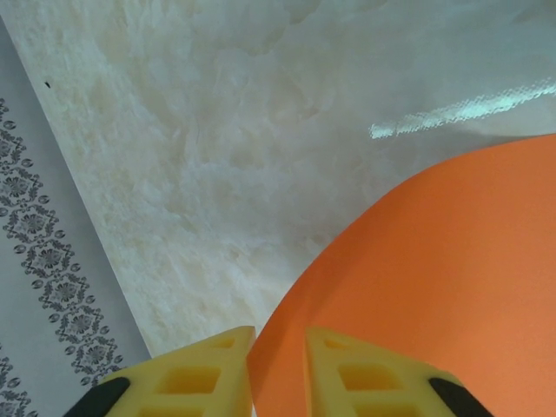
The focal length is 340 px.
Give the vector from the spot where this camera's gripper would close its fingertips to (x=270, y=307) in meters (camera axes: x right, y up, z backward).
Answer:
(-0.007, -0.041, -0.179)

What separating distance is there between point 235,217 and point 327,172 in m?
0.098

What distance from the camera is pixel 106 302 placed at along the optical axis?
56.8cm

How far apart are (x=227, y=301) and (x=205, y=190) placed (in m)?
0.111

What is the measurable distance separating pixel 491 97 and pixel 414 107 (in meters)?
0.028

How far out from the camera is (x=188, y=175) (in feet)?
0.927

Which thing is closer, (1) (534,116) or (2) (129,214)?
(1) (534,116)

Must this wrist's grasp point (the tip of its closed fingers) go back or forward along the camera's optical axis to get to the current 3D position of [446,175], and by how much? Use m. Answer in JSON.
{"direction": "forward", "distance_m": 0.034}

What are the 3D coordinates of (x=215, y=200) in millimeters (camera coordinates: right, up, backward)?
(-49, 9, -269)

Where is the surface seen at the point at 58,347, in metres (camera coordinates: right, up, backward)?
(-0.341, -0.210, -0.524)

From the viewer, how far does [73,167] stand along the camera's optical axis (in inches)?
19.34

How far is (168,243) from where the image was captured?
1.187ft

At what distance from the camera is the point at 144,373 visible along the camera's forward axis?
66 mm

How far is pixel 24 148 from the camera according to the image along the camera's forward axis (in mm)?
504

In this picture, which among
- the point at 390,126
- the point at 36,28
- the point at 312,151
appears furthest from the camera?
the point at 36,28

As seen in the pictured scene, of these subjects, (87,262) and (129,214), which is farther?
(87,262)

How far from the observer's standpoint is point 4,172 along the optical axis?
0.489m

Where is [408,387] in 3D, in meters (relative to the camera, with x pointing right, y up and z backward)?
(0.023, -0.031, -0.060)

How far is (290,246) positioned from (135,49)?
20.0 cm

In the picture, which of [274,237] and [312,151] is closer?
[312,151]

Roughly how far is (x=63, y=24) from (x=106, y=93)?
8.8 centimetres

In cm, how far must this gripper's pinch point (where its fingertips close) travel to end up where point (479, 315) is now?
8.7

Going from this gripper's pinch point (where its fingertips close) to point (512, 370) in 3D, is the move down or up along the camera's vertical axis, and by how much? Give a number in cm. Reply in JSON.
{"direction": "down", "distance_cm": 2.9}

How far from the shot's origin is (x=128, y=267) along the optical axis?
1.586ft

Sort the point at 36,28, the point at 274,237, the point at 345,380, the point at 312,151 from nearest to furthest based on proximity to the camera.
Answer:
the point at 345,380 → the point at 312,151 → the point at 274,237 → the point at 36,28

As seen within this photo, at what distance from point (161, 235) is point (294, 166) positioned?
0.220 metres

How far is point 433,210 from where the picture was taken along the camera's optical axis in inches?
5.04
